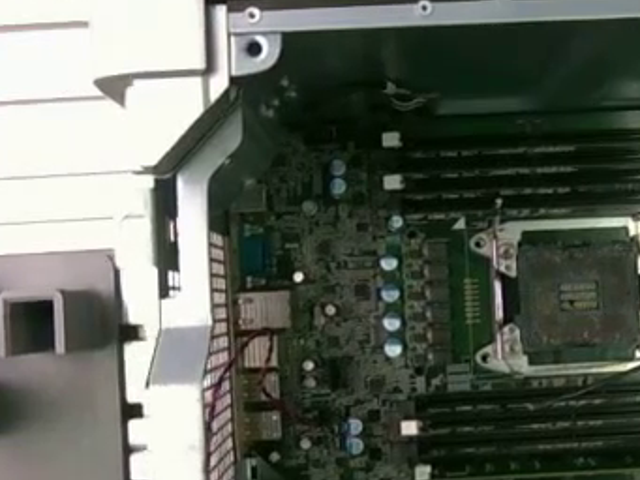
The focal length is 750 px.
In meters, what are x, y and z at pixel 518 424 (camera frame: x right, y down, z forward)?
(0.096, 0.089, 0.349)

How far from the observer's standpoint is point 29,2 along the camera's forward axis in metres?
0.41

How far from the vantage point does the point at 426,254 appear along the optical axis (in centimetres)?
35.6

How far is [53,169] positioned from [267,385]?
16.1 cm

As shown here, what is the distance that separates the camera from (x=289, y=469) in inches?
14.05

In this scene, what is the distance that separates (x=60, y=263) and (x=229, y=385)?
0.12m

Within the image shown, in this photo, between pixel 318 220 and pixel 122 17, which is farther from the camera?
pixel 318 220

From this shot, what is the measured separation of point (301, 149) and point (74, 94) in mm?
125

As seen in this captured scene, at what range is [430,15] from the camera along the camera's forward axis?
21.8 cm

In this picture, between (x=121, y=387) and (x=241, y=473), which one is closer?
(x=241, y=473)

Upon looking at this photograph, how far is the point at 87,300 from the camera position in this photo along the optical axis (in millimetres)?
378

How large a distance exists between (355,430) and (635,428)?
135 mm

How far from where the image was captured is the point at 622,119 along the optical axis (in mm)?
358

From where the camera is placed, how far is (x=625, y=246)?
35.0 cm

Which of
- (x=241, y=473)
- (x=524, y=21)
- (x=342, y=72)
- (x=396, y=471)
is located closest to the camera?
(x=524, y=21)

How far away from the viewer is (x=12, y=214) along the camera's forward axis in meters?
0.40

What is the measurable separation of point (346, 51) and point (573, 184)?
6.37 inches

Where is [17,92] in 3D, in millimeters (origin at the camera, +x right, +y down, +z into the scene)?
(-155, -75, 403)

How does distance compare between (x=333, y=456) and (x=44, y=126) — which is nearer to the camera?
(x=333, y=456)

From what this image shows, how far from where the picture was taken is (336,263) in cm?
36.4

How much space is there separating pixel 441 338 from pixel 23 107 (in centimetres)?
24.5

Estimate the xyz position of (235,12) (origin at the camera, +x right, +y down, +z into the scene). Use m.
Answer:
(-0.024, -0.066, 0.222)

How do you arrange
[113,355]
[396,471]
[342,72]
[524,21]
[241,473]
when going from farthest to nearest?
[113,355] > [396,471] > [241,473] > [342,72] > [524,21]
